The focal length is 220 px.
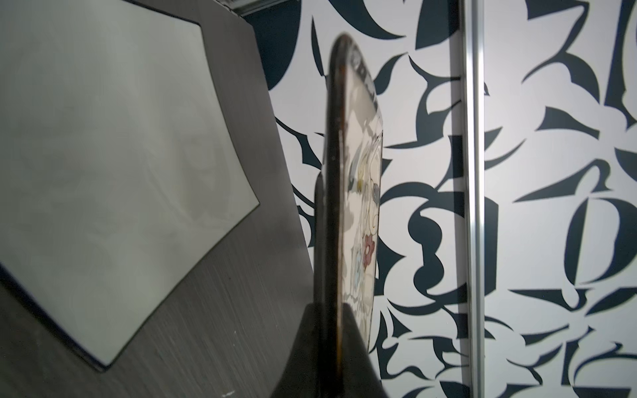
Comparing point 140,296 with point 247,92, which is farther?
point 247,92

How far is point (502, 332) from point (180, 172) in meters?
0.832

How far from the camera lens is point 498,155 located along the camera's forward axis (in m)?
0.472

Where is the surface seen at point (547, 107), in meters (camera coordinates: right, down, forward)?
(0.429, -0.150, 0.430)

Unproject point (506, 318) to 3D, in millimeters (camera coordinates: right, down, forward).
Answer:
(480, 322, 596)

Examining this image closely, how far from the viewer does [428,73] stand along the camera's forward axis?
444 mm

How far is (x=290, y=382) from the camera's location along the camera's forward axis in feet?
0.184

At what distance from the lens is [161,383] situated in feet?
0.600

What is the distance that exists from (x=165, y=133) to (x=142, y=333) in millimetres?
154

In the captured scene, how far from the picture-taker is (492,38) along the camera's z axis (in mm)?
409

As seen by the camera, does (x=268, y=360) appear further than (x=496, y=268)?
No

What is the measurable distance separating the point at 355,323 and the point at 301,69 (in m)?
0.491

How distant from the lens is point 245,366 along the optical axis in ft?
0.937

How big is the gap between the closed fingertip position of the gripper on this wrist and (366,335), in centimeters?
10.8

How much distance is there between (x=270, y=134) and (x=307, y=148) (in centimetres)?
10.8

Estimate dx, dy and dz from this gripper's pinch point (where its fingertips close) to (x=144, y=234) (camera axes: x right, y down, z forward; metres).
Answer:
(-0.139, -0.019, 0.076)

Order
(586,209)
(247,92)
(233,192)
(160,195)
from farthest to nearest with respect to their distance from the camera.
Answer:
(586,209) → (247,92) → (233,192) → (160,195)

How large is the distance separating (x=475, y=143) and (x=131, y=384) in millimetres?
565

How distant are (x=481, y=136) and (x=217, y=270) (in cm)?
50.1

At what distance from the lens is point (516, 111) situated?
17.35 inches

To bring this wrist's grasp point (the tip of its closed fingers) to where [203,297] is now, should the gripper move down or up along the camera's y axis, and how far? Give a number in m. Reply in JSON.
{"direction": "down", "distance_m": 0.055}

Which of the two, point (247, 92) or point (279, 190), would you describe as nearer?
point (247, 92)

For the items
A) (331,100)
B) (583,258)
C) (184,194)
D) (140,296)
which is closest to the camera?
(331,100)

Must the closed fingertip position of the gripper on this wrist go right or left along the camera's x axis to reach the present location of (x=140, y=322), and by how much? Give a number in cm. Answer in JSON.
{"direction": "left", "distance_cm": 12.9}

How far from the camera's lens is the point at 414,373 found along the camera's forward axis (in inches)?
28.36

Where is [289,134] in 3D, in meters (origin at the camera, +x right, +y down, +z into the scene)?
(-0.088, -0.122, 0.522)

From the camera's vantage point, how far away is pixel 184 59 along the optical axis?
225 millimetres
